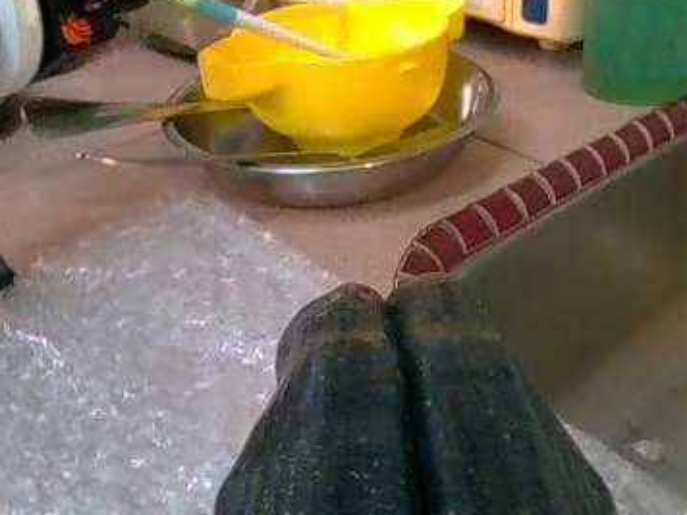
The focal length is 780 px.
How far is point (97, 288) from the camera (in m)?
0.286
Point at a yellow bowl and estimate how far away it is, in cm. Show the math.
Location: (352, 105)
Edges: (203, 86), (445, 70)
Apparent size = √((445 - 203)² + (86 - 70)²) = 243 px
Real size ≈ 11.1 cm
Distance = focal length · real size / apparent size = 780 · 11.1 / 243 = 35.6 cm
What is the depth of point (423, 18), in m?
0.381
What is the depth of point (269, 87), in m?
0.343
